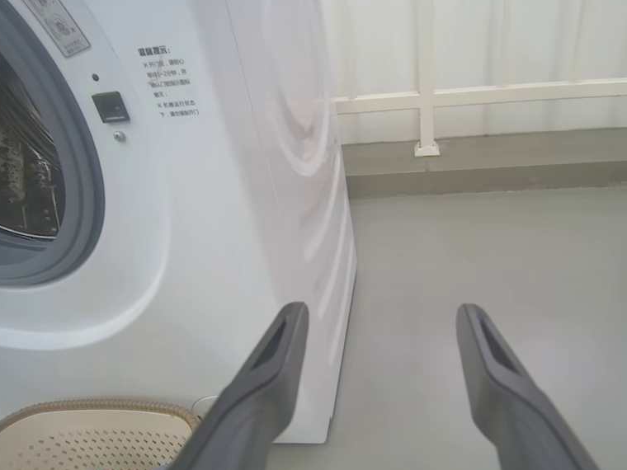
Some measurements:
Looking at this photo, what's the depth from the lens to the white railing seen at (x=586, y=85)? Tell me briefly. Approximately 105.5 cm.
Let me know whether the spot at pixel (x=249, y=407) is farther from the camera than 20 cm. No
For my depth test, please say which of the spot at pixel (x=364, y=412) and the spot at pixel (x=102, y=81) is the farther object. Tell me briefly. The spot at pixel (x=364, y=412).
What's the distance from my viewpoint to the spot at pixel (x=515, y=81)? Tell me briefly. Close to 112.3 cm.
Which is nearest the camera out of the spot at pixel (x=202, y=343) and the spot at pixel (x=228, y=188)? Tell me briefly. Looks like the spot at pixel (x=228, y=188).
